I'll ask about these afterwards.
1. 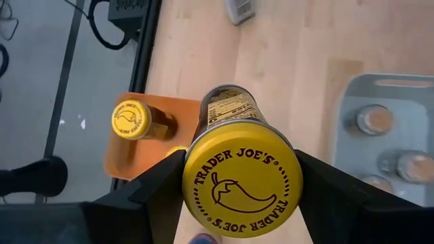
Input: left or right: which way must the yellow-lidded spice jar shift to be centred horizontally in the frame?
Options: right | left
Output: right
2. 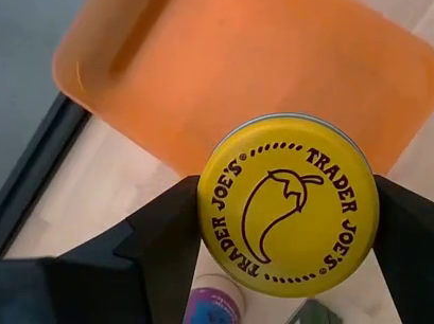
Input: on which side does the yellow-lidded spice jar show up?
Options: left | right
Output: right
